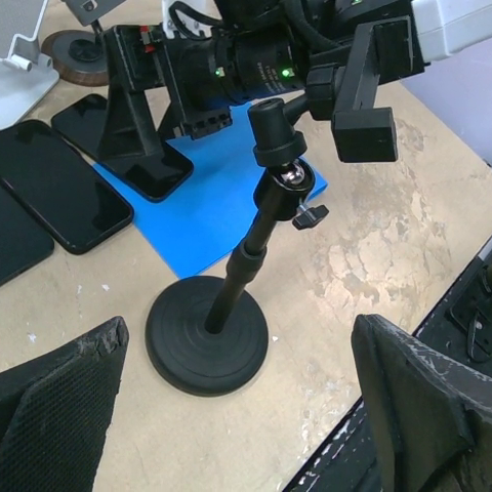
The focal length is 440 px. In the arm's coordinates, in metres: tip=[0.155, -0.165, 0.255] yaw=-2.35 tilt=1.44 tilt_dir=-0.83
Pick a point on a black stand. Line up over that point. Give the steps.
Black stand: pixel (206, 330)
Going straight down, the gripper lands at: (153, 451)
Offset right in the image ≈ 0.030 m
Offset up in the image ≈ 0.099 m
Image right, in the arm's axes = (cos(yaw), sin(yaw)) = (cos(-2.35), sin(-2.35)) = (-0.703, -0.711)
Image up, in the arm's axes = (-sin(yaw), cos(yaw)) = (0.711, -0.703)
Move = offset right × image right + offset up × image up = 0.030 × (-0.703, -0.711) + 0.099 × (0.711, -0.703) = (0.049, -0.091) m
Target = tip + move = (0.155, -0.165) + (0.049, -0.091) = (0.204, -0.256) m
Distance to move = √(0.049² + (-0.091)²) = 0.103 m
Lined up to begin with (within 0.02 m)? 0.103 ≥ 0.02, so no
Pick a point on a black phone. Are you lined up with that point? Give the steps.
Black phone: pixel (34, 163)
Going straight down, the gripper lands at: (153, 451)
Offset right in the image ≈ -0.151 m
Offset up in the image ≈ 0.243 m
Image right, in the arm's axes = (cos(yaw), sin(yaw)) = (cos(-2.35), sin(-2.35)) = (-0.703, -0.711)
Image up, in the arm's axes = (-sin(yaw), cos(yaw)) = (0.711, -0.703)
Move = offset right × image right + offset up × image up = -0.151 × (-0.703, -0.711) + 0.243 × (0.711, -0.703) = (0.279, -0.063) m
Target = tip + move = (0.155, -0.165) + (0.279, -0.063) = (0.434, -0.228) m
Distance to move = √(0.279² + (-0.063)²) = 0.286 m
Lined up (within 0.02 m)? 0.286 ≥ 0.02, so no
